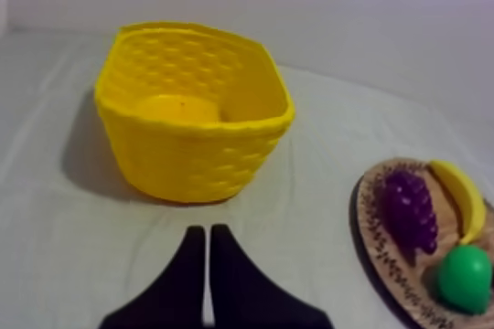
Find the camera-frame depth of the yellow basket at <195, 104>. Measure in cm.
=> approximately 49.8 centimetres
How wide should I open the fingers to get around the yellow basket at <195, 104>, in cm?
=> approximately 18.3 centimetres
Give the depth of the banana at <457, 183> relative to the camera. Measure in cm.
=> approximately 44.1 centimetres
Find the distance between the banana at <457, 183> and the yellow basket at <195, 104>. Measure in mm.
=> approximately 422 millimetres
